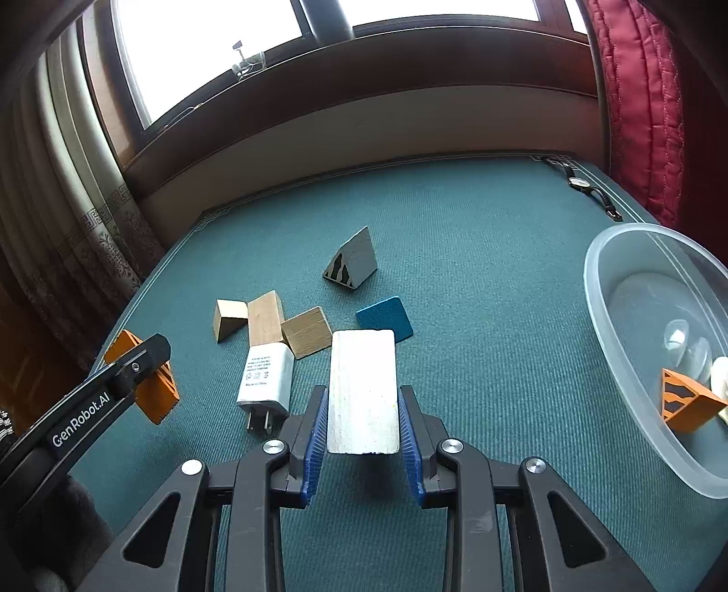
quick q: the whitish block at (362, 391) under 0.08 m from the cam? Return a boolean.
False
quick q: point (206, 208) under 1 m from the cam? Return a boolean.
True
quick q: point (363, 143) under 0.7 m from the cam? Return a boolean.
True
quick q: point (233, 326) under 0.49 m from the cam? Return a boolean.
True
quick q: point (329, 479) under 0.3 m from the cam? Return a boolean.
True
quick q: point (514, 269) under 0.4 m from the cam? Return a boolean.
True
